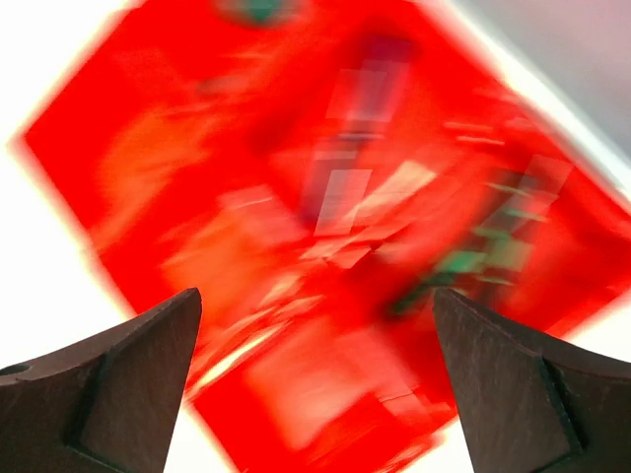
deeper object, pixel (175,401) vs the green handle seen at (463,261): green handle seen at (463,261)
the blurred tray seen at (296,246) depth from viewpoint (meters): 0.253
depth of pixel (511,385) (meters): 0.090
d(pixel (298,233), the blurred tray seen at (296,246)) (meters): 0.009
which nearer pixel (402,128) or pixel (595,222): pixel (595,222)
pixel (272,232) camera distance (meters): 0.257
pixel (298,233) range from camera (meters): 0.251
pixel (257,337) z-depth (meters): 0.256
